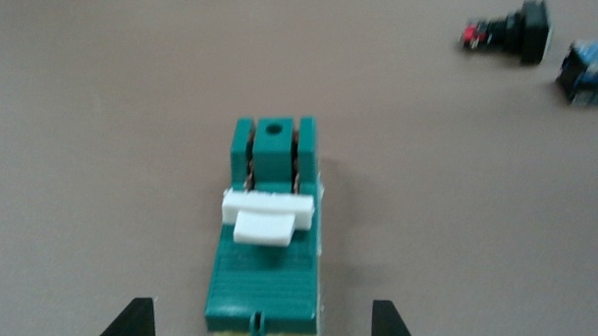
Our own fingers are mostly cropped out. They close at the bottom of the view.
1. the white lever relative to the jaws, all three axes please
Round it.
0 centimetres to the right, then 5 centimetres up, then 0 centimetres back
